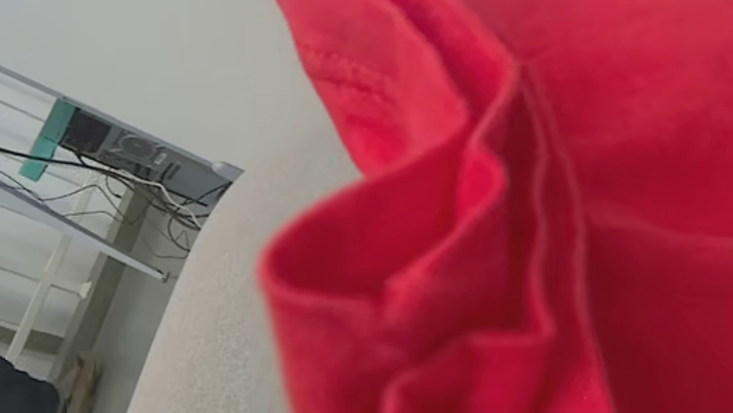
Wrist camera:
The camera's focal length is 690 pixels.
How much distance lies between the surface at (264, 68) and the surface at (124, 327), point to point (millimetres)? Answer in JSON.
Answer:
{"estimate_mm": 1518}
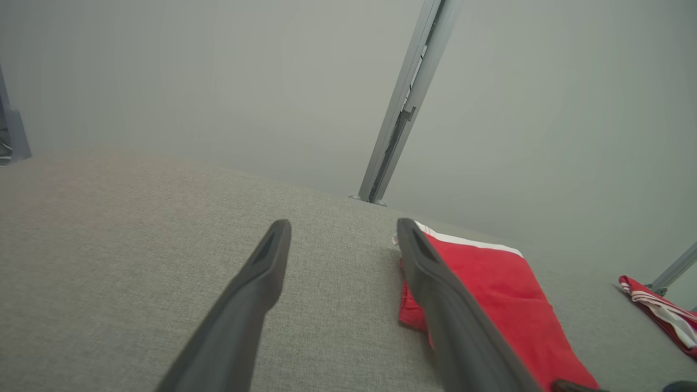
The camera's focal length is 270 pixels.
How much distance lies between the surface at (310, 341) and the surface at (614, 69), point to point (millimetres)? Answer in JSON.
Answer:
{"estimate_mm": 848}
